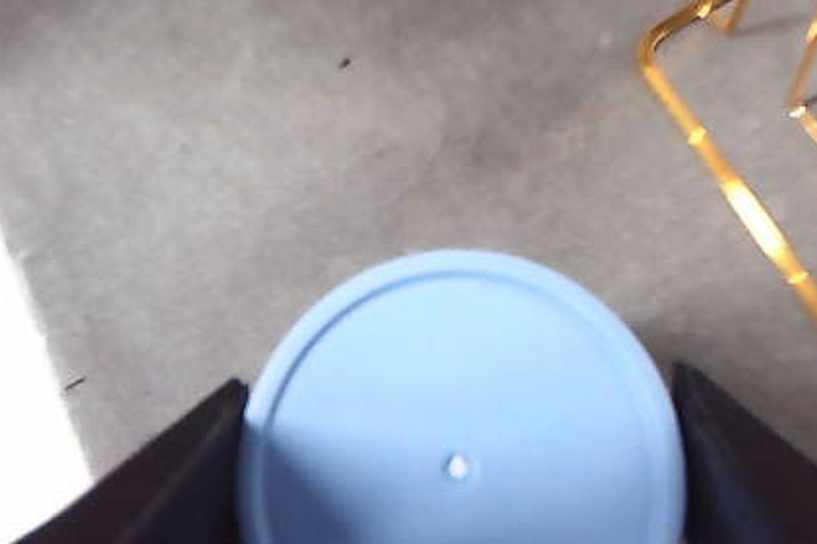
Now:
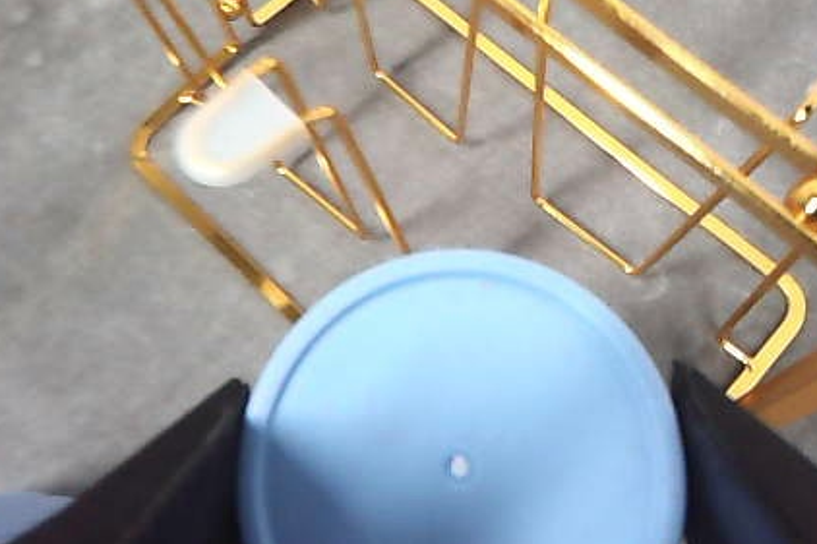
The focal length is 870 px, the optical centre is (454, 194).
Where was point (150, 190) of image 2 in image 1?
[651, 94]
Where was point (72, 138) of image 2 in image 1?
[582, 24]
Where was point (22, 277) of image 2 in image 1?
[518, 146]
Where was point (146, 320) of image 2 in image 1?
[631, 219]
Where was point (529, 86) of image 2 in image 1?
out of view
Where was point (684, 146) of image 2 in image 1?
out of view
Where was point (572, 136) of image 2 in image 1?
out of view
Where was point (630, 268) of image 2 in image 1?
out of view
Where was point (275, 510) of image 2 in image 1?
on the gripper
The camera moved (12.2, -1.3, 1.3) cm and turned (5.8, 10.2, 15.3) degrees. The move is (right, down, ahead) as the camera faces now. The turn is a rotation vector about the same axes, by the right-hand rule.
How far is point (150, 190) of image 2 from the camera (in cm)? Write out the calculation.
Match in image 1: (651, 94)
Lens distortion: small
Without the rotation = (651, 94) rotated by (-5.8, -10.2, -15.3) degrees = (473, 156)
Shift in x = 473 - 150 = 323 px
Pixels from centre = 473 - 454 = 19 px
Depth = (focal length × move right - pixels from centre × move ahead) / shift = (870 × 12.2 - 19 × 1.3) / 323 = (10614 - 24.7) / 323 = 10589.3 / 323 = 32.8 cm
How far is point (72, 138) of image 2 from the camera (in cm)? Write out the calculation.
Match in image 1: (582, 24)
Lens distortion: small
Without the rotation = (582, 24) rotated by (-5.8, -10.2, -15.3) degrees = (390, 107)
Shift in x = 390 - 72 = 318 px
Pixels from centre = 390 - 454 = -64 px
Depth = (focal length × move right - pixels from centre × move ahead) / shift = (870 × 12.2 - (-64) × 1.3) / 318 = (10614 - (-83.2)) / 318 = 10697.2 / 318 = 33.6 cm
